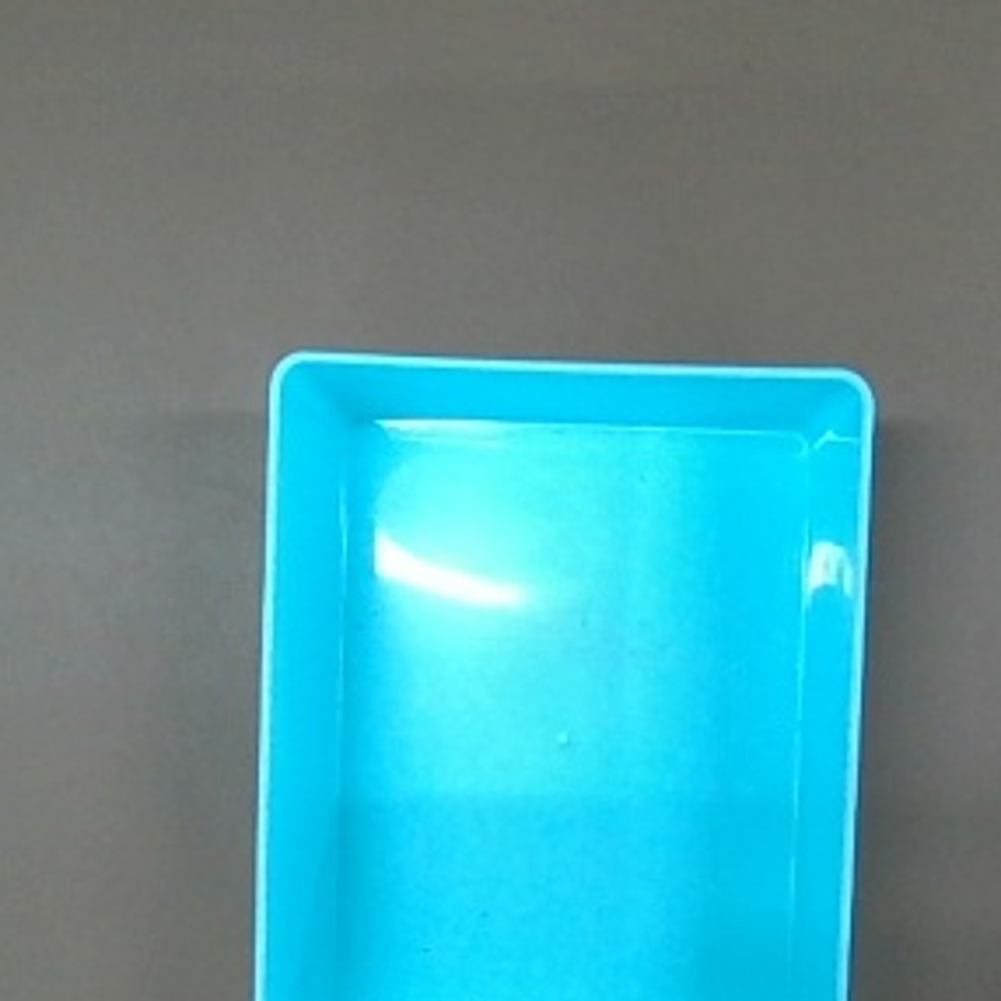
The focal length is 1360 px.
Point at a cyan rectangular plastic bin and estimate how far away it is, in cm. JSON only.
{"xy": [558, 708], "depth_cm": 64.7}
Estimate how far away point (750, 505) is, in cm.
64.3
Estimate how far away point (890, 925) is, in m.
0.651
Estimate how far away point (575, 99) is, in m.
0.634
